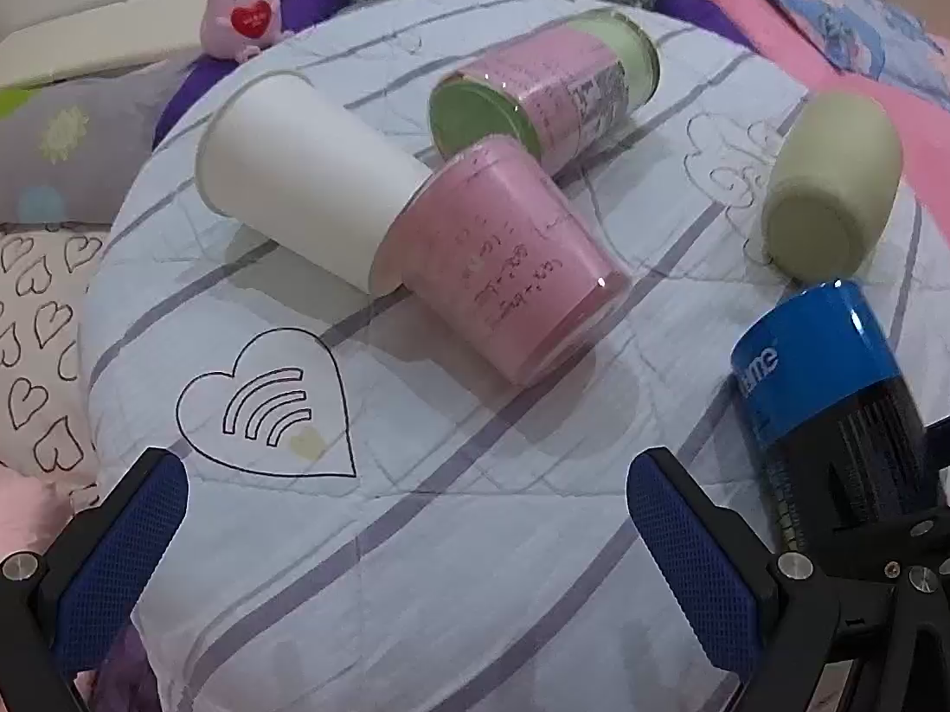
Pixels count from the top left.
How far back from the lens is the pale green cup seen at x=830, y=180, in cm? 18.1 cm
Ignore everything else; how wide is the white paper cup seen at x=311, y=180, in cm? 5.8 cm
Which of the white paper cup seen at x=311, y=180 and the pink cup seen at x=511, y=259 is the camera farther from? the white paper cup
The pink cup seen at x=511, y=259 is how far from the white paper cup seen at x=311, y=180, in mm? 78 mm
